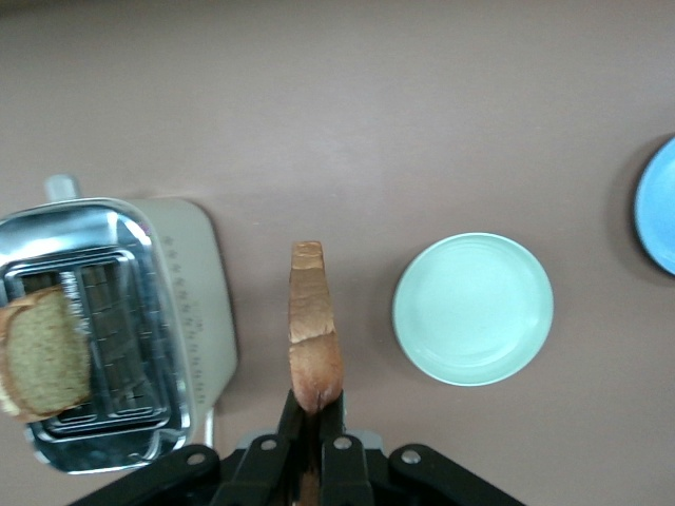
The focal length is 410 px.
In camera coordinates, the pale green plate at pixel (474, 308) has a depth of 53.0 cm.
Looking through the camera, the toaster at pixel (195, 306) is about 41.1 cm away.
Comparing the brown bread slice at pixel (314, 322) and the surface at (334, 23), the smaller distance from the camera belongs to the brown bread slice at pixel (314, 322).
